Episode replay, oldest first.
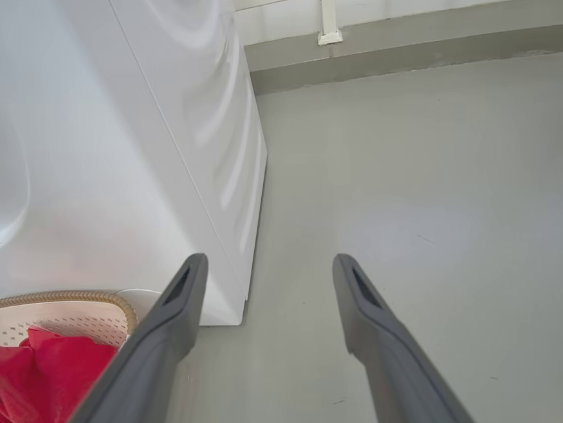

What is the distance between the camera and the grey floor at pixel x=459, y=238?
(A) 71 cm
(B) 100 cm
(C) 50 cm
C
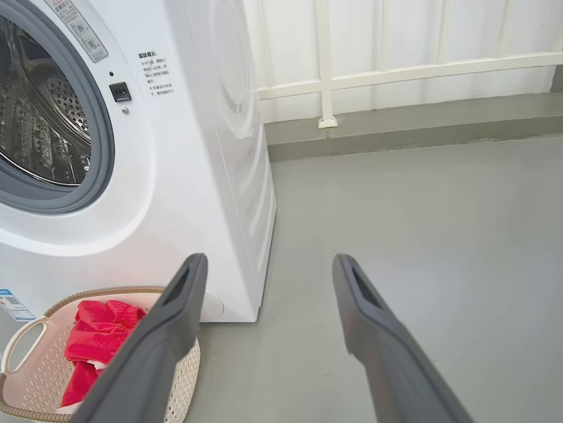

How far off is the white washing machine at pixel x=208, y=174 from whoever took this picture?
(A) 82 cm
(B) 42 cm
B
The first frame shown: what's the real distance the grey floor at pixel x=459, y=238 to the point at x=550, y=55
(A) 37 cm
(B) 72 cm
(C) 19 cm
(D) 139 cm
B
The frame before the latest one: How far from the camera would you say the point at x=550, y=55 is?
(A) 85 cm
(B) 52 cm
A
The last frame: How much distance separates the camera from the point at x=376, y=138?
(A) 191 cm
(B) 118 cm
B
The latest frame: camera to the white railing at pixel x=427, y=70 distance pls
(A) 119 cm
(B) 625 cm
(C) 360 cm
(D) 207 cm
A
